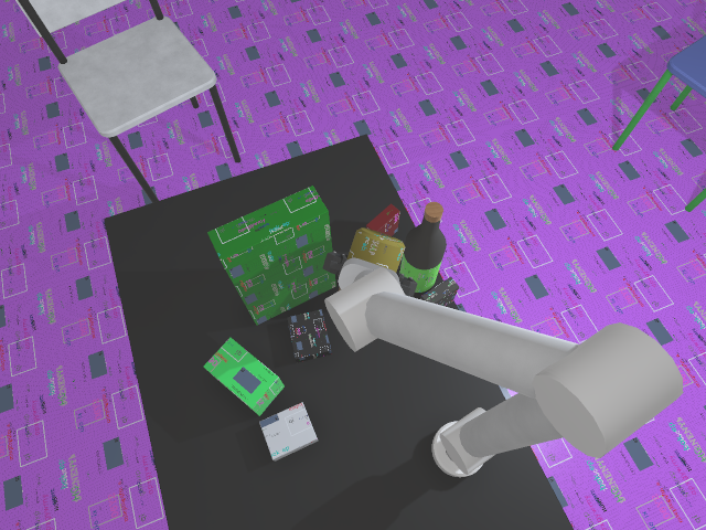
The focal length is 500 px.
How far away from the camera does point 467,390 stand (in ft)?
3.255

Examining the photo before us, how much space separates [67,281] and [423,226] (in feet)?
5.291

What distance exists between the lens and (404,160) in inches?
84.59

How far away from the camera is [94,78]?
175.0cm

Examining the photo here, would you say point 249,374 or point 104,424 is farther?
point 104,424

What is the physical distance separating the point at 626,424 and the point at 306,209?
572mm

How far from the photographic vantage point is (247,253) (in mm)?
802

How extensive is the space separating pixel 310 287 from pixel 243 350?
18.6 cm

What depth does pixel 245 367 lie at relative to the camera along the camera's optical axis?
936 millimetres

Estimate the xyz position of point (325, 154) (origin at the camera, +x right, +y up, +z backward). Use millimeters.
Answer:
(-67, 276, -1250)

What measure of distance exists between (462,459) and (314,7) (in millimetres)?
2458

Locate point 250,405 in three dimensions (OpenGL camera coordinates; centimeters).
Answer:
(-18.4, -25.3, -90.5)

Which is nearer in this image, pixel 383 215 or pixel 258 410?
pixel 258 410

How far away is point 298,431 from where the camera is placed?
0.934m

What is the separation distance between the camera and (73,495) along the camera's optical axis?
159.2 cm

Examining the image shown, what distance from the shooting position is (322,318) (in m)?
1.032

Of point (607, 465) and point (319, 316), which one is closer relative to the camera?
point (319, 316)
